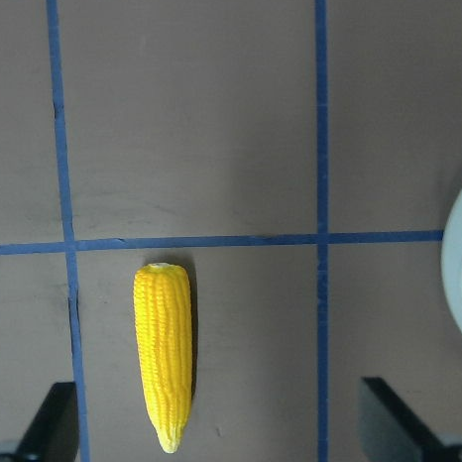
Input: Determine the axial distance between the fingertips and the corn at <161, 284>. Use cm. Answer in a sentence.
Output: The forward offset of the corn at <161, 284> from the gripper's fingertips along the tool axis is 23.7 cm.
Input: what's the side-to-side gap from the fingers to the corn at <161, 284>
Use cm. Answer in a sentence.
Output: The arm's lateral step to align the jaws with the corn at <161, 284> is 2.7 cm left.
